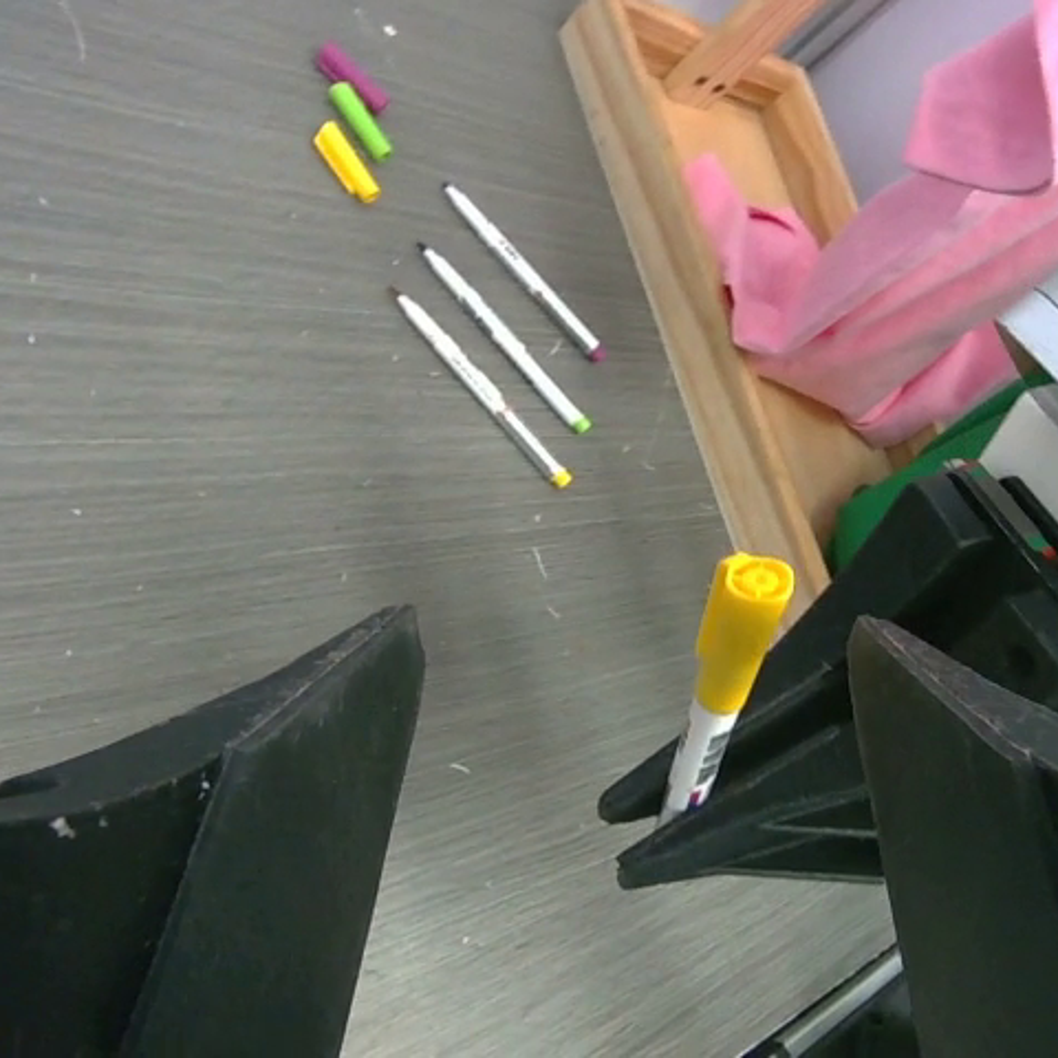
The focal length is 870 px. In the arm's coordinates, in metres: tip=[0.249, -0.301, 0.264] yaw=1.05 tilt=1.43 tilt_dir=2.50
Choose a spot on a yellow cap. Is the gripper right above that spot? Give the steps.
Yellow cap: at (750, 589)
Where the gripper would land: (193, 821)
Error right in the image ≈ 0.011 m
Error up in the image ≈ 0.005 m
Image right, in the arm's axes = (cos(yaw), sin(yaw)) = (cos(1.05), sin(1.05)) = (0.498, 0.867)
Image up, in the arm's axes = (-sin(yaw), cos(yaw)) = (-0.867, 0.498)
Move = error right × image right + error up × image up = 0.011 × (0.498, 0.867) + 0.005 × (-0.867, 0.498) = (0.001, 0.012) m
New position = tip + move = (0.249, -0.301) + (0.001, 0.012) = (0.250, -0.289) m
Length of the move = √(0.001² + 0.012²) = 0.012 m
Lined up (within 0.02 m)? 0.012 < 0.02, so yes
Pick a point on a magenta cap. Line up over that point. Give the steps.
Magenta cap: at (333, 65)
Where the gripper would land: (193, 821)
Error right in the image ≈ -0.032 m (measured parallel to the ground, though from here the point appears right of the landing spot)
Error up in the image ≈ 0.379 m
Image right, in the arm's axes = (cos(yaw), sin(yaw)) = (cos(1.05), sin(1.05)) = (0.498, 0.867)
Image up, in the arm's axes = (-sin(yaw), cos(yaw)) = (-0.867, 0.498)
Move = error right × image right + error up × image up = -0.032 × (0.498, 0.867) + 0.379 × (-0.867, 0.498) = (-0.345, 0.161) m
New position = tip + move = (0.249, -0.301) + (-0.345, 0.161) = (-0.096, -0.140) m
Length of the move = √((-0.345)² + 0.161²) = 0.381 m
Lined up before moving (within 0.02 m)? 0.381 ≥ 0.02, so no
